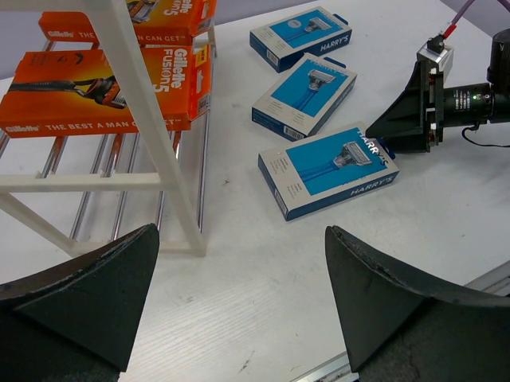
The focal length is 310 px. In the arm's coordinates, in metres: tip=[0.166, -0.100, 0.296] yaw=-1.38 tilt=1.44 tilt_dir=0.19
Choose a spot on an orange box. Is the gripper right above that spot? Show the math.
Orange box: pixel (64, 93)
Spot straight below the gripper: (247, 327)
Offset right in the picture ≈ -0.180 m
Offset up in the picture ≈ 0.175 m
Picture right, in the arm's axes = (cos(yaw), sin(yaw)) = (cos(-1.38), sin(-1.38)) = (0.190, -0.982)
Picture up, in the arm's axes = (-sin(yaw), cos(yaw)) = (0.982, 0.190)
Move = offset right * picture right + offset up * picture up = -0.180 * (0.190, -0.982) + 0.175 * (0.982, 0.190) = (0.138, 0.210) m
Target = tip + move = (0.166, -0.100) + (0.138, 0.210) = (0.304, 0.110) m
Distance to move = sqrt(0.138^2 + 0.210^2) = 0.251 m
Lined up (within 0.02 m)? 0.251 >= 0.02, so no
